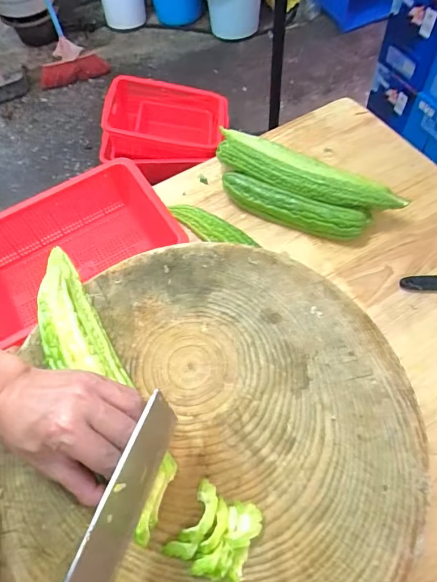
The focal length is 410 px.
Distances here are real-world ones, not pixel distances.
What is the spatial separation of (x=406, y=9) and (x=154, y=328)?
4.628ft

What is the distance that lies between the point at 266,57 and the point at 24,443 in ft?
7.06

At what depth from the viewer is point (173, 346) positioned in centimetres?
43.7

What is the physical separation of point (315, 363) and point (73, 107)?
2134mm

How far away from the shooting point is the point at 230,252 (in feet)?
1.56

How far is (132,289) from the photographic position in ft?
1.55

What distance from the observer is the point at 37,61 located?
7.521 feet

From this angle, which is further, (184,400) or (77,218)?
(77,218)

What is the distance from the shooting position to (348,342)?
413mm

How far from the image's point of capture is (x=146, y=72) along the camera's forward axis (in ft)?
7.19

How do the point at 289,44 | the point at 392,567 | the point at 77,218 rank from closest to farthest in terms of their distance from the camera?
the point at 392,567, the point at 77,218, the point at 289,44

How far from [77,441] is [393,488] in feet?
0.86

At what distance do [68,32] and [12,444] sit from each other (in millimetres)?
2748

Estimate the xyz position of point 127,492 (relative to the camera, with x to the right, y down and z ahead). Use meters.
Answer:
(-0.063, 0.140, 0.288)

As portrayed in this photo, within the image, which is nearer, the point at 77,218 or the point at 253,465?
the point at 253,465

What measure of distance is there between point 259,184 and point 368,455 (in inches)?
17.65

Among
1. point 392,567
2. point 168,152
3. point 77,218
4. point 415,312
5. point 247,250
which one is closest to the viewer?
point 392,567

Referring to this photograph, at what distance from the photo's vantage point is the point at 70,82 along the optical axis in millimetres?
2212

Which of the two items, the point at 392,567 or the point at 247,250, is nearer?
the point at 392,567

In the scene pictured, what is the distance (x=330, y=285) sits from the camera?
1.457 feet

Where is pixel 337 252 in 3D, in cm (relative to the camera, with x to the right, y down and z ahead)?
(18.3, -5.9, 64.0)

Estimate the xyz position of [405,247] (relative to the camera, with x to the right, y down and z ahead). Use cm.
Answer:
(28.6, -6.6, 63.5)

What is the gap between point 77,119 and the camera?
2.04m
